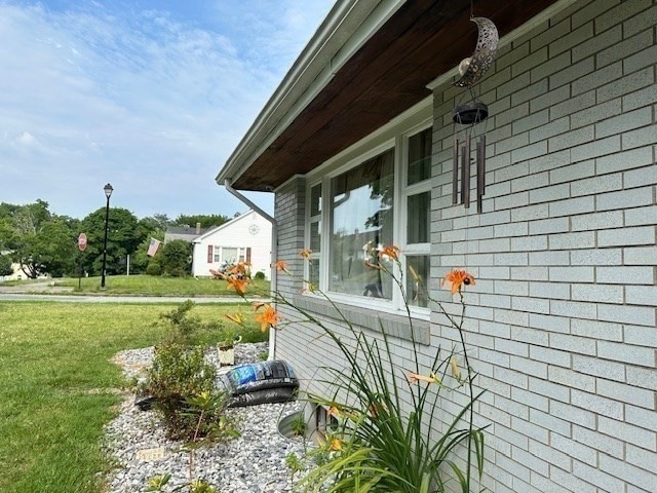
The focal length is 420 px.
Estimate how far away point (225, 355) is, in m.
6.324
